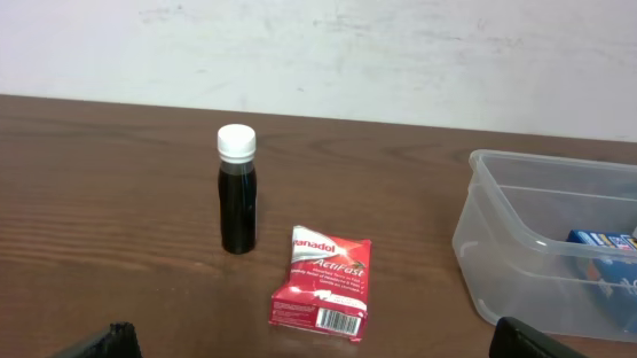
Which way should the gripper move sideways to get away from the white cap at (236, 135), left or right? right
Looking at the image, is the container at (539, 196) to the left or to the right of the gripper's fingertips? right
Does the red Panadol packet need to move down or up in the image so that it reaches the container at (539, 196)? up
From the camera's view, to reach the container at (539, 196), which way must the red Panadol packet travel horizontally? right
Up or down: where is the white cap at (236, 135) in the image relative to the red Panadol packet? up
